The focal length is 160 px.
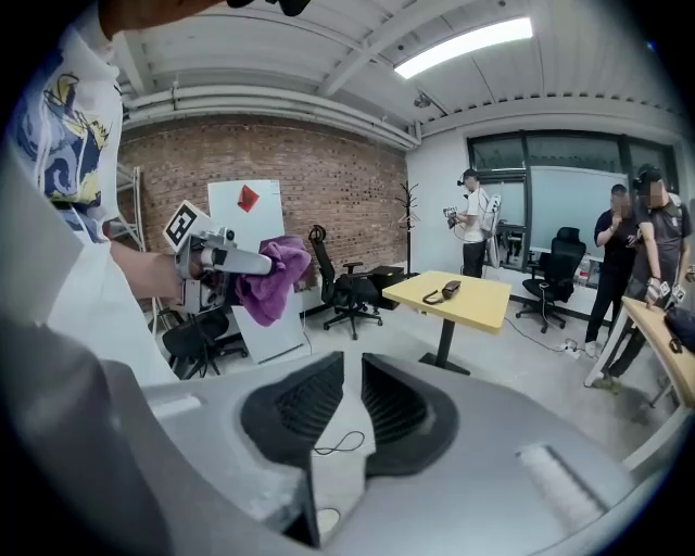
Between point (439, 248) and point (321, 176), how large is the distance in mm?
2054

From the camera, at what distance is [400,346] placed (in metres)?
1.274

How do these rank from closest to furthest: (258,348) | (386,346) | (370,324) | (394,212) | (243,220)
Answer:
(243,220) < (258,348) < (386,346) < (370,324) < (394,212)

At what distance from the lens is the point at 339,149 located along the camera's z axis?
5.678ft

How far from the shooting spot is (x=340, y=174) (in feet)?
5.974

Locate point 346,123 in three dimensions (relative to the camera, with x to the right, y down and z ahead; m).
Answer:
(-0.070, -1.792, 1.555)

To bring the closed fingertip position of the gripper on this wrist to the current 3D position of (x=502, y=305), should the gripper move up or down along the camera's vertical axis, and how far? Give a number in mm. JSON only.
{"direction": "down", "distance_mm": 90}

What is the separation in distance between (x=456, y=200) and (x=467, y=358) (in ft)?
6.937

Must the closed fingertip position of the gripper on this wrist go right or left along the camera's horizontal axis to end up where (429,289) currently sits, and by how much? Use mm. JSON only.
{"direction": "right", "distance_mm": 410}

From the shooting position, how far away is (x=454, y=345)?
3.858 feet

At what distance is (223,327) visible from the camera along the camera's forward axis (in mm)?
1061

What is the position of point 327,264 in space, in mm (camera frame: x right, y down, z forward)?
(-232, -69, 1472)

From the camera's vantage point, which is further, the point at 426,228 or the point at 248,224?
the point at 426,228

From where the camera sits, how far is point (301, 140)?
4.730 ft

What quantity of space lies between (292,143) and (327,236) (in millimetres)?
1104

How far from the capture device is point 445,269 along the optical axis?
245.9cm

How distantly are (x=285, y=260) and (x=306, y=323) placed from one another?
1.703 m

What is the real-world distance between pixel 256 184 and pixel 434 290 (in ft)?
4.100

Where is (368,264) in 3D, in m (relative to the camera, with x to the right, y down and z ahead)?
(0.237, -0.112, 2.403)

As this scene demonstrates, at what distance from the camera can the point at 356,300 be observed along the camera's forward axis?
1367 mm

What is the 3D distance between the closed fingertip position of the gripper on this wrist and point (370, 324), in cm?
163.1

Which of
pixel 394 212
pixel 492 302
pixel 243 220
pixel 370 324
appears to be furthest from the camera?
pixel 394 212

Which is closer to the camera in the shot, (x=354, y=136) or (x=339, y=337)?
(x=339, y=337)

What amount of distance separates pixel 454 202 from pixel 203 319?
10.383ft

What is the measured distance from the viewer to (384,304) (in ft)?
6.268

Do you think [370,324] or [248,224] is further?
[370,324]

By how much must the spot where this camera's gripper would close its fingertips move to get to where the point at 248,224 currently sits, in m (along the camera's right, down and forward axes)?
(-0.662, -0.359, 0.809)
